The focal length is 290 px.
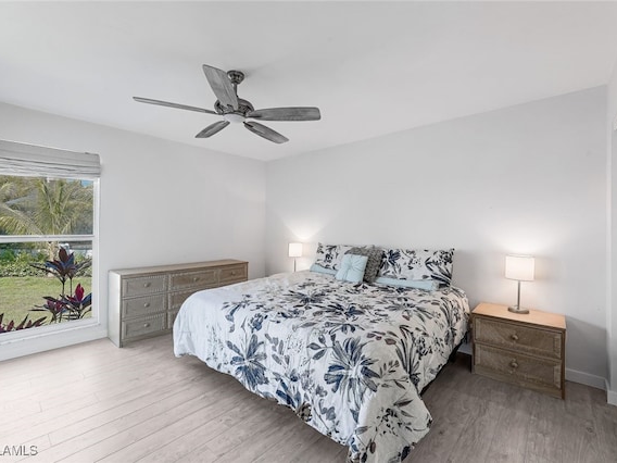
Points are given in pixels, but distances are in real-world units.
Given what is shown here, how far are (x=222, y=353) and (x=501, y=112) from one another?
11.4 ft

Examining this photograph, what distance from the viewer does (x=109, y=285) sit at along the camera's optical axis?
3.47m

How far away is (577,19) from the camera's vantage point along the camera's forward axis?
66.3 inches

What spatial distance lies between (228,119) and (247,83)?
372mm

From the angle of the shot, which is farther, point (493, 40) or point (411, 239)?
point (411, 239)

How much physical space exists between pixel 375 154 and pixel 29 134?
3.83 metres

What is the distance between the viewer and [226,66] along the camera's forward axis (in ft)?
7.15

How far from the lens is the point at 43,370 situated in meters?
2.68

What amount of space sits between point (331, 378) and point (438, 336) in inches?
40.4

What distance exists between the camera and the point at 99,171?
3400 millimetres

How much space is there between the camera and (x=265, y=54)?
6.65 feet

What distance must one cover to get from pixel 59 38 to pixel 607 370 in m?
4.70

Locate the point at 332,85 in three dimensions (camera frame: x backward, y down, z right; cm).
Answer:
(-247, -124, 21)

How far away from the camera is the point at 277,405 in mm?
2179

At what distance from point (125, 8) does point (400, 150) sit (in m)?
2.96

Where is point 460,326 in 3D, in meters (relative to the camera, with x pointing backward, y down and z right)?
(-2.64, 0.86, 1.38)

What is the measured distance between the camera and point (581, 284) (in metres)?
2.54

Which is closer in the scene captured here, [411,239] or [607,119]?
[607,119]

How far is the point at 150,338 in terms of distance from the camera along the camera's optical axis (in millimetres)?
3445

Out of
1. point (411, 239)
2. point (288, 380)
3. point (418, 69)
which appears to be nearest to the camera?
point (288, 380)

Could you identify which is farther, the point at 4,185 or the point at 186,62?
the point at 4,185

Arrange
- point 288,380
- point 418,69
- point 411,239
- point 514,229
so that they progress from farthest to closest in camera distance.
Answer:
point 411,239, point 514,229, point 418,69, point 288,380

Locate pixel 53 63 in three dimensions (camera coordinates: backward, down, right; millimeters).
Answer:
(-2188, -1256, -1903)
